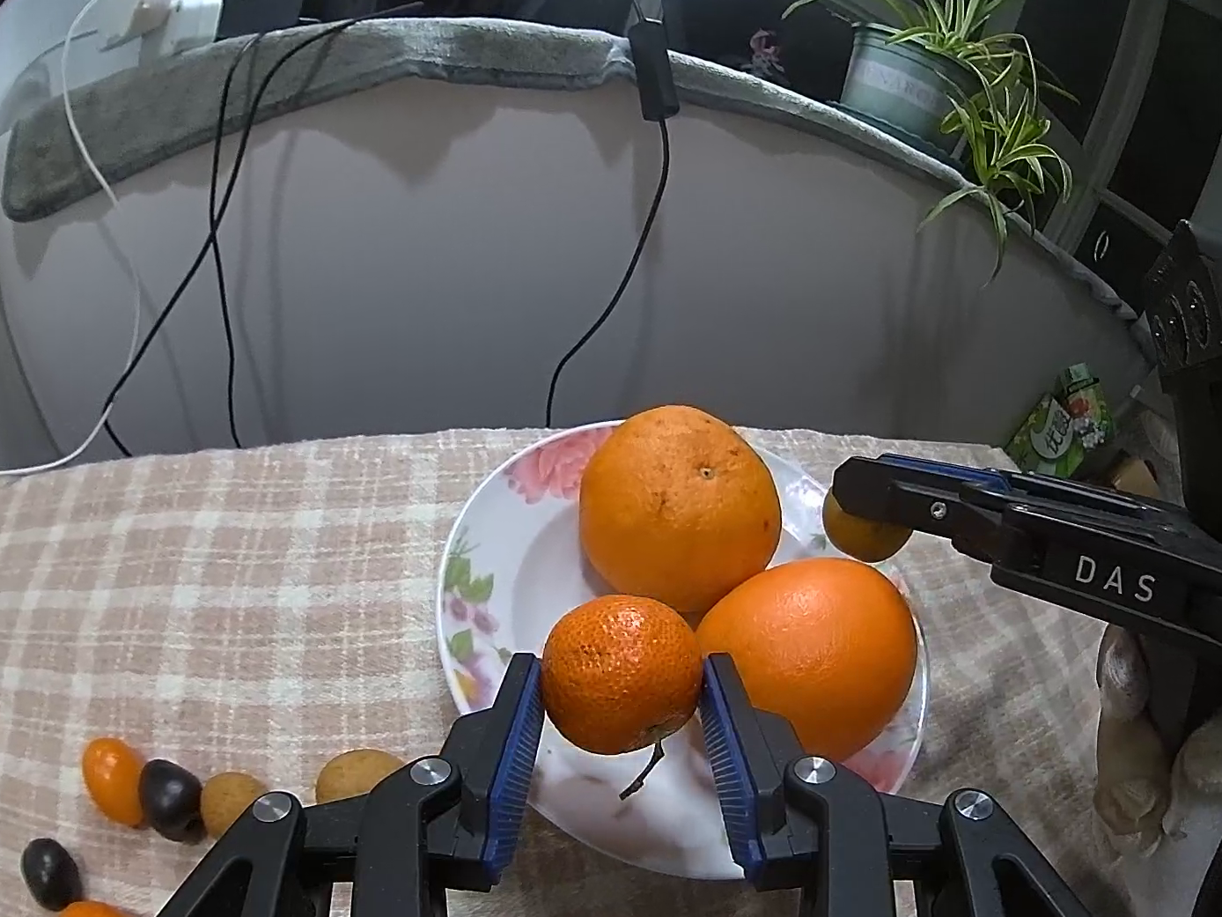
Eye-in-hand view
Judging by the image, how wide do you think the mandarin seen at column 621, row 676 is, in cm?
Looks like 3.5 cm.

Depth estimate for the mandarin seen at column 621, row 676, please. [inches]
Roughly 4.0 in from the viewpoint.

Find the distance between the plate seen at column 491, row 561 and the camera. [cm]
I'd say 17.3 cm.

